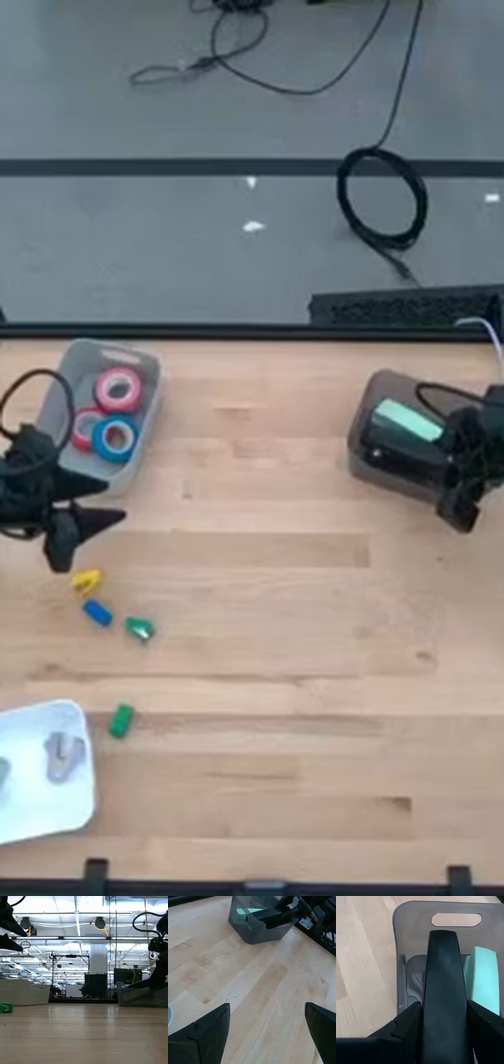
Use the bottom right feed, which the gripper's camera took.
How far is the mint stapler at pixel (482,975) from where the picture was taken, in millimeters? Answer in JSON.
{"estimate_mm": 153}

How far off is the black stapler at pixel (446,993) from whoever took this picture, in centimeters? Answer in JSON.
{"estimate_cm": 10.2}

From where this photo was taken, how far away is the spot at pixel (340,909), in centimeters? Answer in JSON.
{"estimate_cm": 24.8}

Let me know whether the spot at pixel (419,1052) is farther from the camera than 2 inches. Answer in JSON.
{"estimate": true}

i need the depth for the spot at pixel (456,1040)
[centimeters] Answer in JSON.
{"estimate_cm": 8.2}

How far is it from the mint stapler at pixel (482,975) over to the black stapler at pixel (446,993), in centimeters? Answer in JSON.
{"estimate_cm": 7.1}

